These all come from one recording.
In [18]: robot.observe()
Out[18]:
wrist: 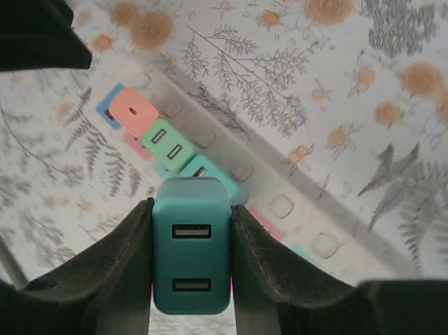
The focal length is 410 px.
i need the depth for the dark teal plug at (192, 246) 12.8 cm
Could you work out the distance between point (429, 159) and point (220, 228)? 25.2 cm
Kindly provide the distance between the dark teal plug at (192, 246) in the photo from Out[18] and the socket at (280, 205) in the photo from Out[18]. 18.7 cm
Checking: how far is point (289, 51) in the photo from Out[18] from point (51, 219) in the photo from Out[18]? 27.5 cm
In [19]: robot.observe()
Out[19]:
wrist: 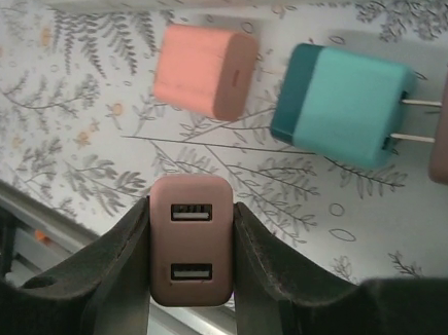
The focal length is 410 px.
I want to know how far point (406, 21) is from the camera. 16.4 cm
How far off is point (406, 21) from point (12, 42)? 31.9 cm
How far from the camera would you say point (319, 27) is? 18.5 cm
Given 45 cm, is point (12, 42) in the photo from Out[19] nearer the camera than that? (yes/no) yes
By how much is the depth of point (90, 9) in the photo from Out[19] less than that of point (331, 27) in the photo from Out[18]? 10.6 cm
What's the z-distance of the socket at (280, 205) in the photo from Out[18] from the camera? 30.8 cm
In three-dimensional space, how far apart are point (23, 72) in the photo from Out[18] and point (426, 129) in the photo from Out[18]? 40.5 cm
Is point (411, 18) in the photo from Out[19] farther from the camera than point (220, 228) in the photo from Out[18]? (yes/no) yes
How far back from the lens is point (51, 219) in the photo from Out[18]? 38.3 cm
